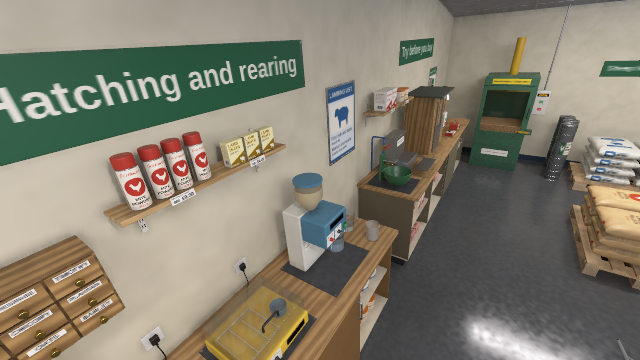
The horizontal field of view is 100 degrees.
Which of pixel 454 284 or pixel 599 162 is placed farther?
pixel 599 162

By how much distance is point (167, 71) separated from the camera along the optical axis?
3.506 feet

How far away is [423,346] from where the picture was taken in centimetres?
216.2

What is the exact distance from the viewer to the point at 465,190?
426.4cm

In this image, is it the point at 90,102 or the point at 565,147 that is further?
the point at 565,147

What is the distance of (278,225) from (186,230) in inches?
26.94

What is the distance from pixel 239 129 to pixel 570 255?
11.940ft

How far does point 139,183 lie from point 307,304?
1.086m

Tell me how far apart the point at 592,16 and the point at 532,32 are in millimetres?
689

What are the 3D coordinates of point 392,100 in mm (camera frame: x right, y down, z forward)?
(703, -771, 2618)

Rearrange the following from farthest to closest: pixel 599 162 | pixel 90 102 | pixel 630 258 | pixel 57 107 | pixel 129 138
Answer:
pixel 599 162 > pixel 630 258 > pixel 129 138 > pixel 90 102 > pixel 57 107

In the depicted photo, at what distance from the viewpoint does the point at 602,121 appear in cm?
433.1

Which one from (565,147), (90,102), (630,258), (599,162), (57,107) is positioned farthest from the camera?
(565,147)

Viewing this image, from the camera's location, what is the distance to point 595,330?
7.185ft

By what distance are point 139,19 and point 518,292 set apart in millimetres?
3397

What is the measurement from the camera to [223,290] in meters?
1.571

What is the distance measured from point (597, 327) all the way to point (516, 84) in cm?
346.9

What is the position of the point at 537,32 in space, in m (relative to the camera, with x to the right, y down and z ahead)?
(3.491, -2.368, 4.334)

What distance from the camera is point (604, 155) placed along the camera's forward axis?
3769 millimetres

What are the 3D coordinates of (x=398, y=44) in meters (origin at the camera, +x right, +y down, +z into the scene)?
(0.867, -1.497, 2.983)

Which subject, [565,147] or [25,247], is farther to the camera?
[565,147]

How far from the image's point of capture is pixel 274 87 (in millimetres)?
1564

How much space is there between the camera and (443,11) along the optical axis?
4.210m
